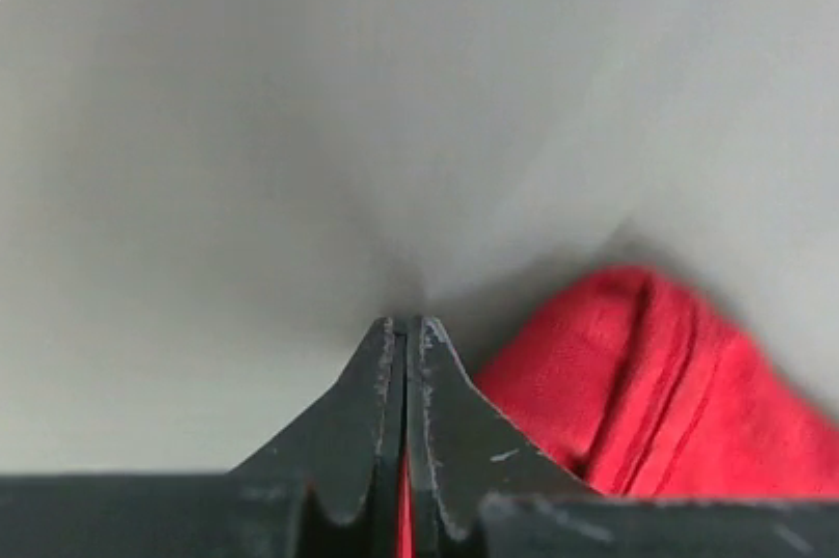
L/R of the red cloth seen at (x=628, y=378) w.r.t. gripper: Right
